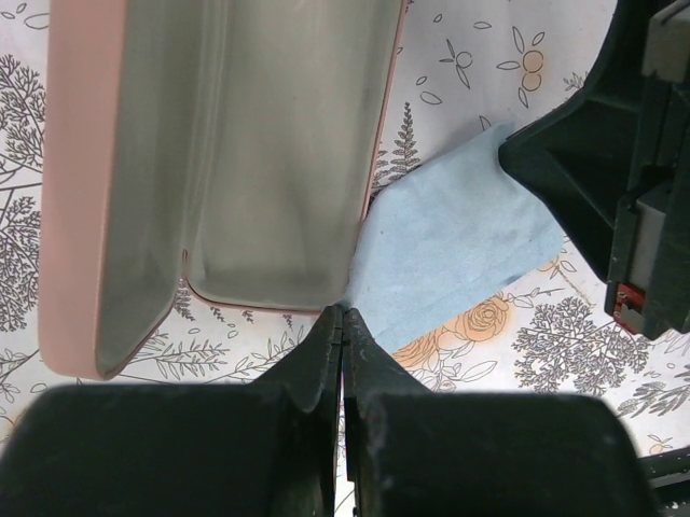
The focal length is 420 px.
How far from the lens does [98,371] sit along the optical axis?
0.10 m

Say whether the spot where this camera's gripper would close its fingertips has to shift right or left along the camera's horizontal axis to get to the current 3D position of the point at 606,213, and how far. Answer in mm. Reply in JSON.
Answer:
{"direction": "right", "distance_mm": 80}

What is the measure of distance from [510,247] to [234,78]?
0.14 meters

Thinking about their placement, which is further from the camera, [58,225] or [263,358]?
[263,358]

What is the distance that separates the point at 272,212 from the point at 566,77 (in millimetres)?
143

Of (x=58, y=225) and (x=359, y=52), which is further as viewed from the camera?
(x=359, y=52)

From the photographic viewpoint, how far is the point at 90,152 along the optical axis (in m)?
0.09

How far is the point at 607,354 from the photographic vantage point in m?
0.23

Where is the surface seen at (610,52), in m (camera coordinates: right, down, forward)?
(0.059, -0.047, 0.092)

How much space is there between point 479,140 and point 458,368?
0.11 metres

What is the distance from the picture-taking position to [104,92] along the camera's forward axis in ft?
0.27

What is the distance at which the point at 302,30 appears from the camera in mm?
162

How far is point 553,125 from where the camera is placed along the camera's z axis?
0.14 metres

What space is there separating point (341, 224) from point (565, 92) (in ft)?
0.38

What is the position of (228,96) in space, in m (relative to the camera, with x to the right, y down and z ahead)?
(-0.046, -0.065, 0.164)

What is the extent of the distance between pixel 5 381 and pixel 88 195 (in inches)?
5.77

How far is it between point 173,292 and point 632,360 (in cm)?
24.3

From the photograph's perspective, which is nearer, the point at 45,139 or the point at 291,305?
the point at 45,139

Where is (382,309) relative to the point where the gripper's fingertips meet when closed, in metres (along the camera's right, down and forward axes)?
(0.018, 0.003, 0.047)

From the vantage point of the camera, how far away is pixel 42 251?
0.297ft

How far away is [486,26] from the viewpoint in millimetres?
173

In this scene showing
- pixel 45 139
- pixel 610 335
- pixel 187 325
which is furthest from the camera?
pixel 610 335

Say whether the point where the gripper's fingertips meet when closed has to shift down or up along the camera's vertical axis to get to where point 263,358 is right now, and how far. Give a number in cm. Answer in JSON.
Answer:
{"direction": "down", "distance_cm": 2.5}

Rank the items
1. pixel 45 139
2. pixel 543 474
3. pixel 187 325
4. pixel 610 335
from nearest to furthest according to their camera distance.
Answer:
pixel 543 474
pixel 45 139
pixel 187 325
pixel 610 335

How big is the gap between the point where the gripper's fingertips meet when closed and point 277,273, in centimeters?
4.9

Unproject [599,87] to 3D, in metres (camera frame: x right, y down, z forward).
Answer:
(0.062, -0.043, 0.102)

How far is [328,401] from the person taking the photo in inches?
2.84
